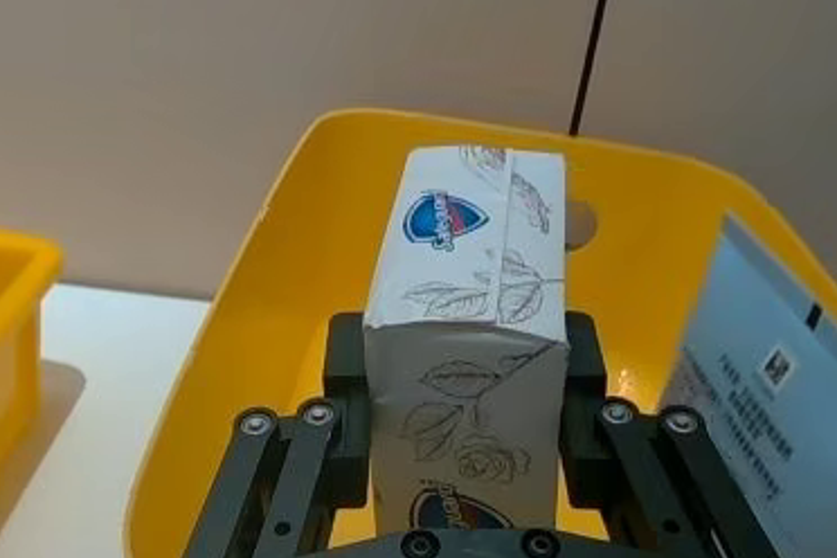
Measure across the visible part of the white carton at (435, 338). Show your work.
Real size ≈ 3.4 cm
Edges: (365, 340), (565, 337)
Size in pixels = √((565 − 365)² + (340 − 337)²) = 200 px
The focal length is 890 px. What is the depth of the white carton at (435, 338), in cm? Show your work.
Distance from the camera = focal length × real size / size in pixels = 890 × 3.4 / 200 = 15.1 cm
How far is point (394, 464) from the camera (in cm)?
16.4
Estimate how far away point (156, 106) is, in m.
0.43
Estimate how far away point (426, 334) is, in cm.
15.1
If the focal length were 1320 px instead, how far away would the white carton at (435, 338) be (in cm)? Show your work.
Distance from the camera = focal length × real size / size in pixels = 1320 × 3.4 / 200 = 22.4 cm
